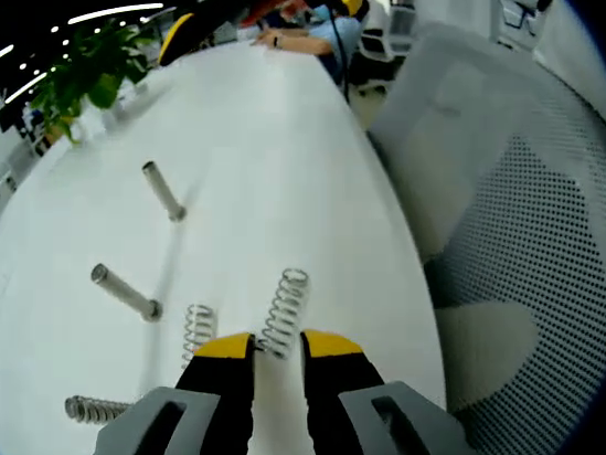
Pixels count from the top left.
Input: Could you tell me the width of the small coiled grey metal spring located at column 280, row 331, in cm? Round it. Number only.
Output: 2
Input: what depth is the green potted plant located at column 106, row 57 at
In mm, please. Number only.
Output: 324
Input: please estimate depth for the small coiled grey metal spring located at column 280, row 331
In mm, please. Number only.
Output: 124
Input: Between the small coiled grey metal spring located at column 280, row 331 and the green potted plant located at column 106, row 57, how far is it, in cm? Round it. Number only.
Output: 61
